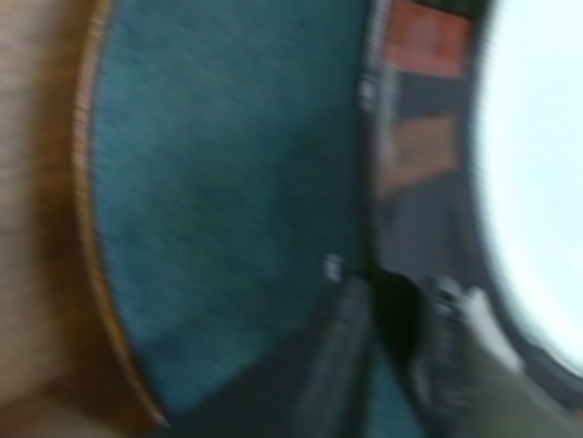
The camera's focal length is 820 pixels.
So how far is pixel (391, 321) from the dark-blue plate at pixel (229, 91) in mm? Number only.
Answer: 78
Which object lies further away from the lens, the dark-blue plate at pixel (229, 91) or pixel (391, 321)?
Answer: dark-blue plate at pixel (229, 91)
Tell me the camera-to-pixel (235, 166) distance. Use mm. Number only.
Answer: 195
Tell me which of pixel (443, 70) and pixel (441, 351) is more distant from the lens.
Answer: pixel (443, 70)
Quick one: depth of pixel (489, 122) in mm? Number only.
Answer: 161
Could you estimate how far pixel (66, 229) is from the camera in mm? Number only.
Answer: 193
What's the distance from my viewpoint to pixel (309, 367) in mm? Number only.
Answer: 100
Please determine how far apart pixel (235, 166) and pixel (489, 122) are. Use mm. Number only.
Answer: 63
